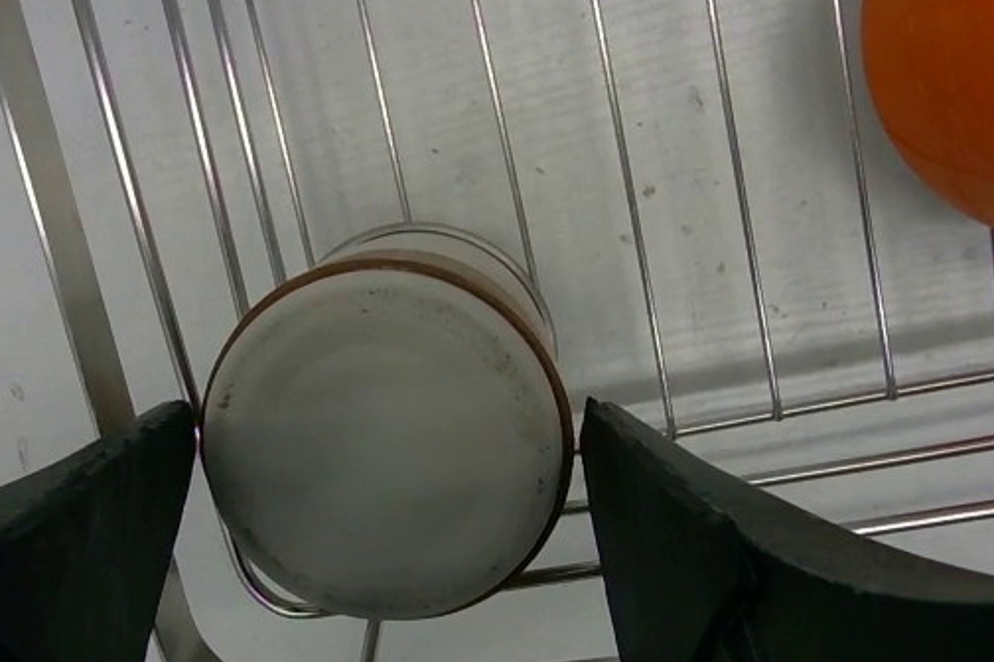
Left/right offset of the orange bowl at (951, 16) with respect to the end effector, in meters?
Right 0.123 meters

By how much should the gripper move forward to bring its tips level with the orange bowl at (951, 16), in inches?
Around 3.1 inches

